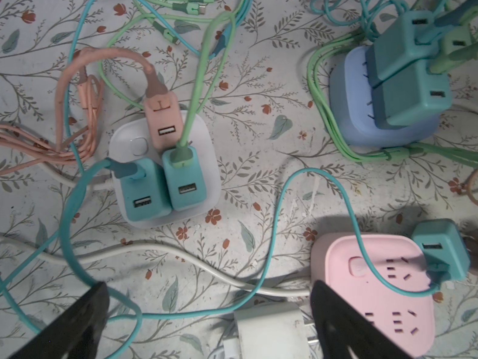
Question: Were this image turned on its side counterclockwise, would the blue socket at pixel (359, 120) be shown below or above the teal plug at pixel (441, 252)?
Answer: Below.

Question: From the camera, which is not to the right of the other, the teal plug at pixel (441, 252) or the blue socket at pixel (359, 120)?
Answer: The blue socket.

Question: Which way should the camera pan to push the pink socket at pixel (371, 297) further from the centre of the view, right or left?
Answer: Left.

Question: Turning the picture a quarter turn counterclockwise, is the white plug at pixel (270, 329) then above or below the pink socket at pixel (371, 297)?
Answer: Below.

